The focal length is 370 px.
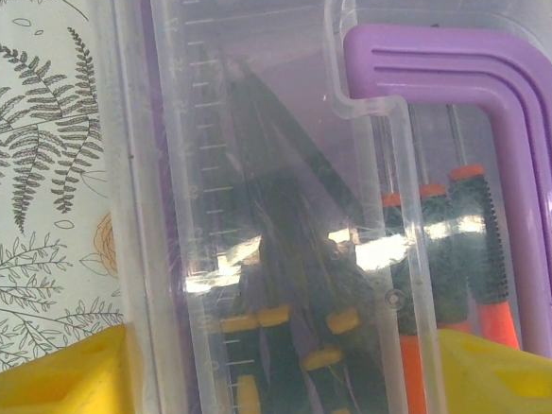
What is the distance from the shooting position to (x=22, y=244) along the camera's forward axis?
19.1 centimetres

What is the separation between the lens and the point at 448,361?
3.26 inches

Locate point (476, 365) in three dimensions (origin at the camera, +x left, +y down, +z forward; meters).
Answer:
(-0.041, 0.032, 0.073)

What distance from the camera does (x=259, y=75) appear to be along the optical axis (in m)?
0.143

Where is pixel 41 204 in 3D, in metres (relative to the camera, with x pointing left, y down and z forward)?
(0.123, -0.001, 0.194)

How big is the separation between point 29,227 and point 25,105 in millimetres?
64

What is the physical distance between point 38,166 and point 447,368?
208 mm

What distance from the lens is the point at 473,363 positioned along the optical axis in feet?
0.243

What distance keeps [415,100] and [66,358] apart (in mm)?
144

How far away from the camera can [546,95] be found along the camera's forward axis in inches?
5.94

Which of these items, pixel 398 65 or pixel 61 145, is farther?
pixel 61 145

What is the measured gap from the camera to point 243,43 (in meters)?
0.145

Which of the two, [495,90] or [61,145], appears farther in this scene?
[61,145]

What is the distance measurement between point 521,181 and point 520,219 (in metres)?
0.016

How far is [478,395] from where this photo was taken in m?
0.070

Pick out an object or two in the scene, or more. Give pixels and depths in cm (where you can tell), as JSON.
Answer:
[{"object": "clear lid", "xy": [288, 158]}, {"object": "purple handle", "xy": [506, 111], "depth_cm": 15.1}]

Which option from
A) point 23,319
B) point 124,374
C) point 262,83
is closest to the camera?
point 124,374

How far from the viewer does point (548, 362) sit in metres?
0.070
